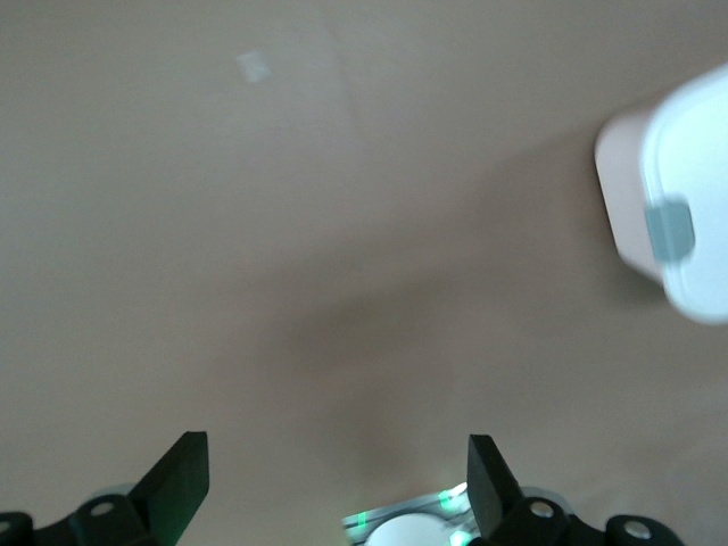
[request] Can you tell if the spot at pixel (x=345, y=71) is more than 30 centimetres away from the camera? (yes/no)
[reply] Yes
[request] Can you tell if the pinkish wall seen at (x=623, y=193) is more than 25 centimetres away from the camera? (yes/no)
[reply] Yes
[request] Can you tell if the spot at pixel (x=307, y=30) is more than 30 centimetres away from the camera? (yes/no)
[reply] Yes
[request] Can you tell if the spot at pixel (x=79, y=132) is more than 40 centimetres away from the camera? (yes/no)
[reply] Yes
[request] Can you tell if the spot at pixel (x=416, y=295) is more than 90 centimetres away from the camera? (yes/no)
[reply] No
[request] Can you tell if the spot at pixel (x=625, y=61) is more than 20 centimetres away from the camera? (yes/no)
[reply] Yes
